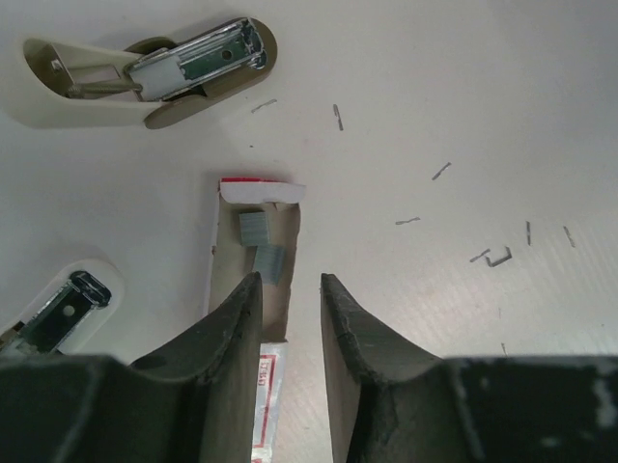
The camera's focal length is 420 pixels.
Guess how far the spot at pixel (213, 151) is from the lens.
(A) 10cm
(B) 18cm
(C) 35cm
B
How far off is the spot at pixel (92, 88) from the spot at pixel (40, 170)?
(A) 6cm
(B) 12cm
A
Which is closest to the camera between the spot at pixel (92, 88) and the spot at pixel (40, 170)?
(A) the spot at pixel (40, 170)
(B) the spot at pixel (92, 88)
B
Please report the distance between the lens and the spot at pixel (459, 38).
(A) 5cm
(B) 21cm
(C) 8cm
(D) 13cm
B
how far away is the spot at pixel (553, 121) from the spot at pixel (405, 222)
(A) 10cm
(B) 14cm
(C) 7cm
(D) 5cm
A
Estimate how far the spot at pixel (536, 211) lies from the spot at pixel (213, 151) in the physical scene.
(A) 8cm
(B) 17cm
B
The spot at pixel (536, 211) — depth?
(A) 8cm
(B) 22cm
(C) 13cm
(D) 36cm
B
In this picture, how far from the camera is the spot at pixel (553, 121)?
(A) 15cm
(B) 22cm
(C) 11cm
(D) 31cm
B
